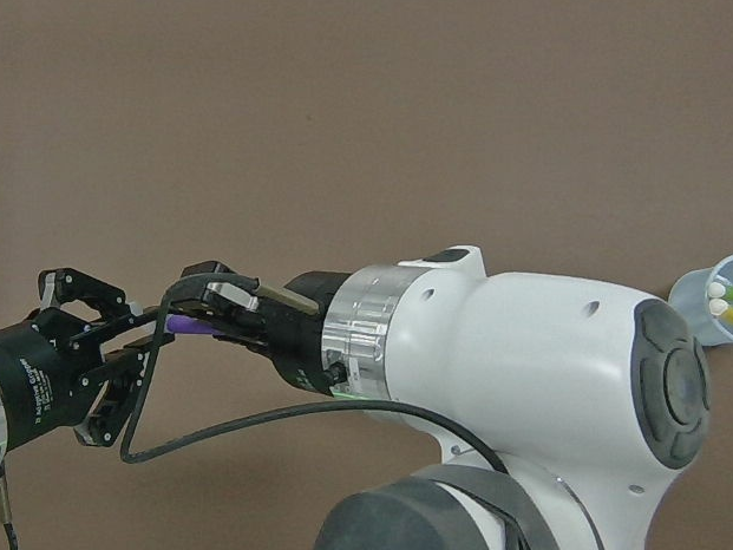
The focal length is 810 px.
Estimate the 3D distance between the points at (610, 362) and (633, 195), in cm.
62.3
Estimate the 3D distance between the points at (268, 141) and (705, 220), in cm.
49.1
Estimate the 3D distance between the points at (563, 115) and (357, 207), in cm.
25.8
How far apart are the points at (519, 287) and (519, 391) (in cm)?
5.1
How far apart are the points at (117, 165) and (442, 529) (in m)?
0.664
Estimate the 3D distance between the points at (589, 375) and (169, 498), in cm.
60.8
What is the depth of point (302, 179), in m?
0.896
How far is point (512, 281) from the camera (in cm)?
38.7
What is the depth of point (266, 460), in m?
0.852
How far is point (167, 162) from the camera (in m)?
0.897
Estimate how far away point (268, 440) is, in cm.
85.5
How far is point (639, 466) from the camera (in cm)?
33.8
